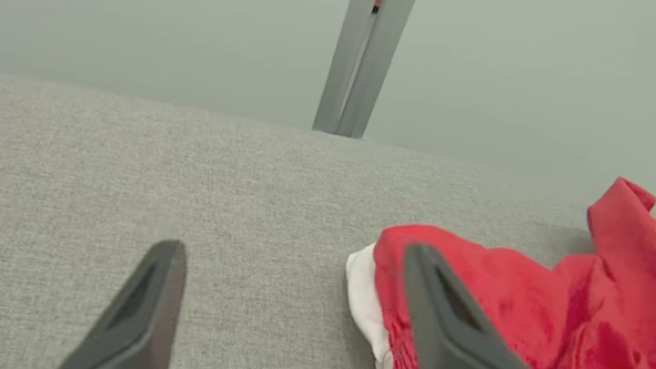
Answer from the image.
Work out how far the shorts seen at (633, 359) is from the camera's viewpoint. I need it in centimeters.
21.5 cm
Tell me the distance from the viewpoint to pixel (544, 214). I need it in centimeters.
42.1 cm
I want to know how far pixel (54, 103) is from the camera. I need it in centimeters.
36.5 cm
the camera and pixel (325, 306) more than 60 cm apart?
no
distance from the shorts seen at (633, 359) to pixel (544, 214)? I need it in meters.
0.215 m
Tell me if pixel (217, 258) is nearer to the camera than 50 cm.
yes
